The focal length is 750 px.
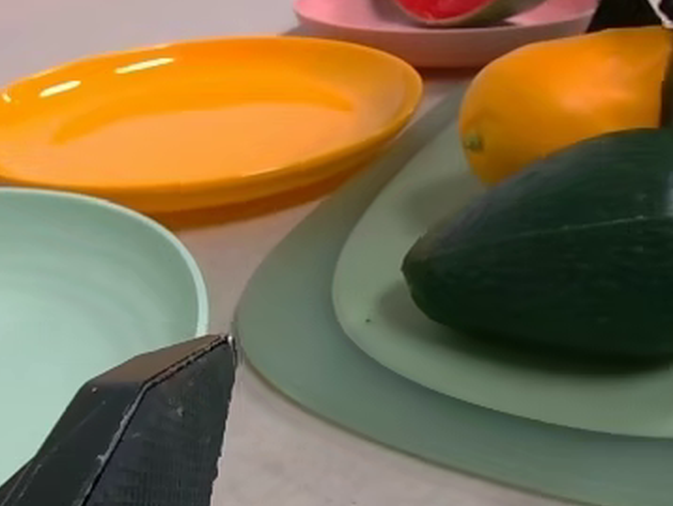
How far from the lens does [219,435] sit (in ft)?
0.314

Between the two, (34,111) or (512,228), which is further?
(34,111)

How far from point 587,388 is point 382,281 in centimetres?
7.0

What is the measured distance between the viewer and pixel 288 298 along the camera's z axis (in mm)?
216

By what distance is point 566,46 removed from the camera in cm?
23.4

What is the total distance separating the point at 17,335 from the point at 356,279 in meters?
0.094

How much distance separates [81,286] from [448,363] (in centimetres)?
10.9

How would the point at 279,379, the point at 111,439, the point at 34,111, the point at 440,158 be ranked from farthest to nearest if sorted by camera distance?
the point at 34,111 → the point at 440,158 → the point at 279,379 → the point at 111,439

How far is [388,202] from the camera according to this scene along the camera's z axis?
26.1 cm

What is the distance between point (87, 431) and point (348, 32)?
35.9 cm

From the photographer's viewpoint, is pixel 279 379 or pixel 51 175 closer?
pixel 279 379

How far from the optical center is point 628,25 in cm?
26.0

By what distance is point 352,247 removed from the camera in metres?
0.234

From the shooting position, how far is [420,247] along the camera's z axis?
0.185 metres

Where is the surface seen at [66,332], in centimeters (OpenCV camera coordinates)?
(-7.2, 2.2, 20.7)

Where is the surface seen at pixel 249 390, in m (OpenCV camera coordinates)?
(-0.021, 0.034, 0.184)

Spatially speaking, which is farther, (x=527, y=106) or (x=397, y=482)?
(x=527, y=106)

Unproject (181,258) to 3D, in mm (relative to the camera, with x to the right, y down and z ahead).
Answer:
(-40, 2, 200)

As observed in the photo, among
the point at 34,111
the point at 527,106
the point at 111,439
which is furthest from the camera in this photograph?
the point at 34,111

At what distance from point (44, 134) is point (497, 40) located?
22.4cm

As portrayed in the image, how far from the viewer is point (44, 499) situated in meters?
0.064

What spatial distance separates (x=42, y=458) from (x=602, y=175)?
13.0 centimetres

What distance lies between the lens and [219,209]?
0.276m
